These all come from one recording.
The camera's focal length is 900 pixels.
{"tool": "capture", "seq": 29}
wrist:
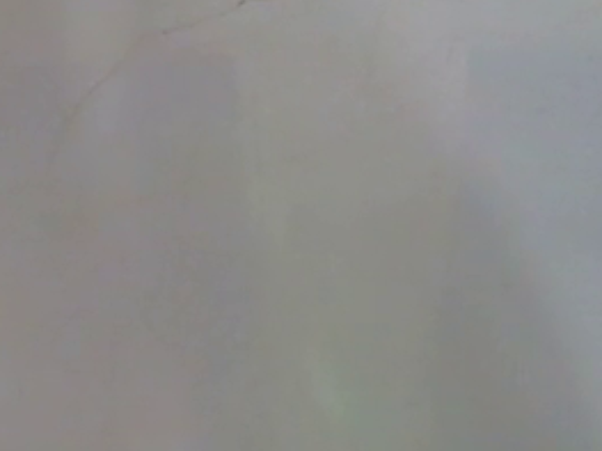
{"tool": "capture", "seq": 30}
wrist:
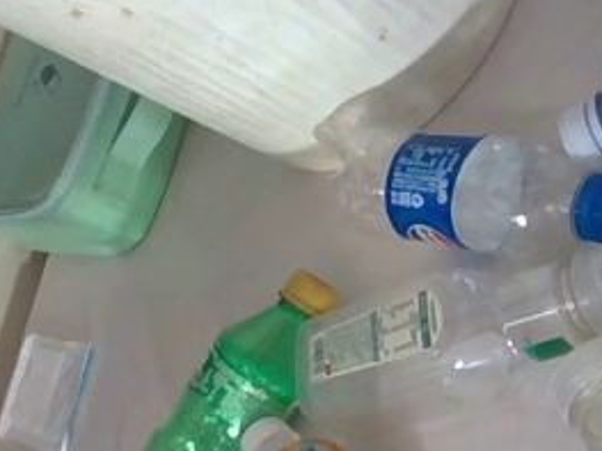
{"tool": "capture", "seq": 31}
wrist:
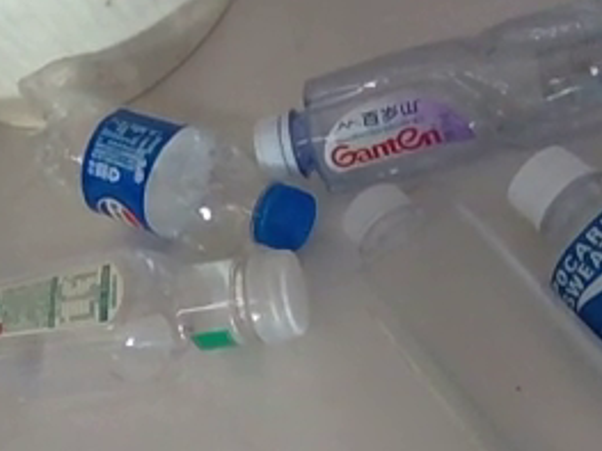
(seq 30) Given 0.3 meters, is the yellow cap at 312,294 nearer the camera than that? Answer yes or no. No.
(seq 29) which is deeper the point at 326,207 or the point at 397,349 The point at 326,207.
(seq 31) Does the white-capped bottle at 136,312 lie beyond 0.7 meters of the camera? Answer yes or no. No.
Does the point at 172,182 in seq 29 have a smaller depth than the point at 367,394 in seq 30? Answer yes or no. Yes.
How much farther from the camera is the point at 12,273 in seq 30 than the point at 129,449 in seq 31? 0.443 meters.
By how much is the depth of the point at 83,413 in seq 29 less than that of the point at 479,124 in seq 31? 0.212 meters.
